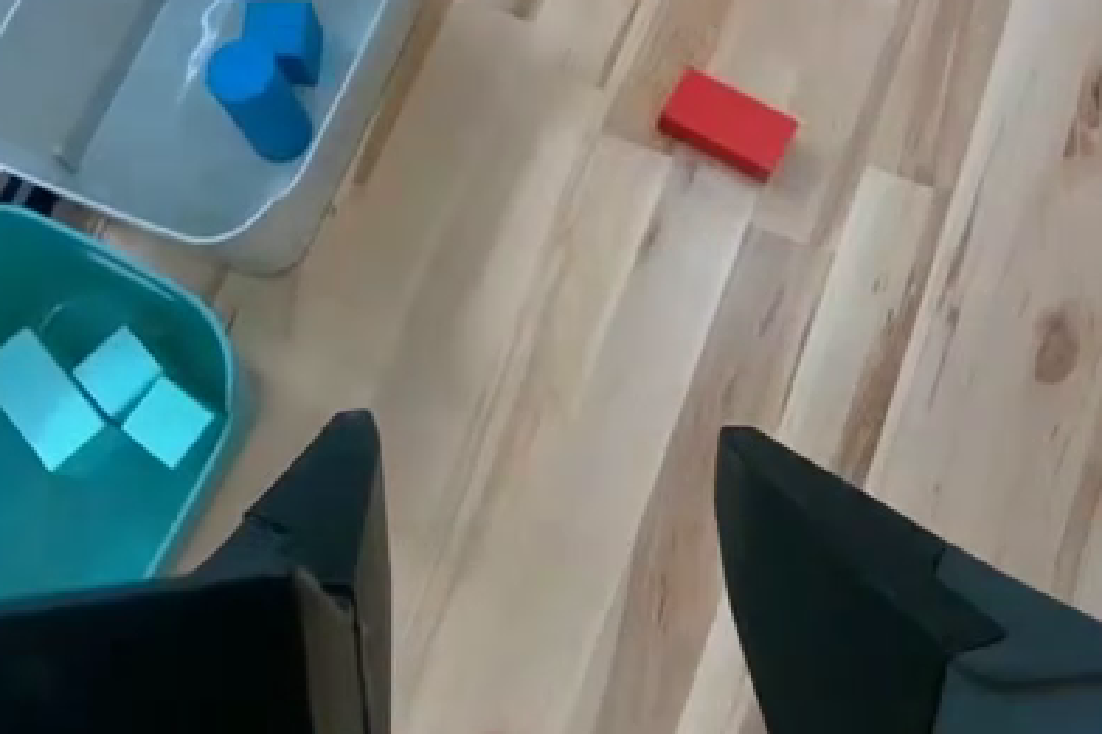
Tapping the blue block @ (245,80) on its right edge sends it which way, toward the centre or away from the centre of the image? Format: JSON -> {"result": "away from the centre"}
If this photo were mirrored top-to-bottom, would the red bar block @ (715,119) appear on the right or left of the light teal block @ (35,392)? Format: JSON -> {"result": "right"}
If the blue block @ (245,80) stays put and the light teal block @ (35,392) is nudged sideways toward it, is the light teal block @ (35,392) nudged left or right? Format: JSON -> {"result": "right"}
